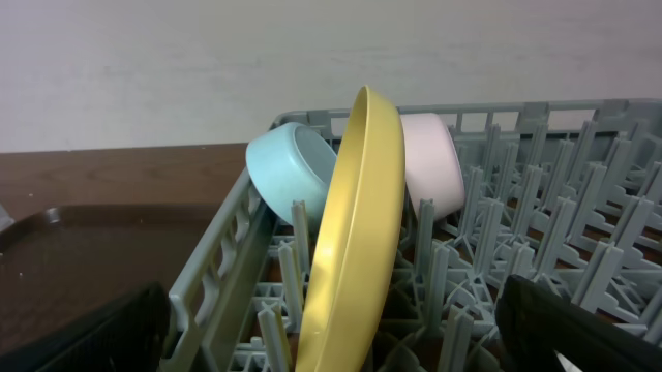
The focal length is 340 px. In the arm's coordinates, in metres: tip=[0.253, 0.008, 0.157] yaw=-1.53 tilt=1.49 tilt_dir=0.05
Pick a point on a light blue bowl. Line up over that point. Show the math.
Light blue bowl: at (291, 155)
Spot straight below the gripper: below the image
Gap right in the image ~ -0.041 m
Gap up in the image ~ 0.219 m
Image right, in the arm's axes = (cos(yaw), sin(yaw)) = (cos(-1.53), sin(-1.53)) = (0.041, -0.999)
Image up, in the arm's axes = (-sin(yaw), cos(yaw)) = (0.999, 0.041)
Move = gap right * image right + gap up * image up = -0.041 * (0.041, -0.999) + 0.219 * (0.999, 0.041) = (0.217, 0.050) m
Target = tip + move = (0.253, 0.008) + (0.217, 0.050) = (0.470, 0.058) m
Length of the move = sqrt(0.217**2 + 0.050**2) = 0.223 m
Lined up to begin with (within 0.02 m)? 0.223 >= 0.02, so no
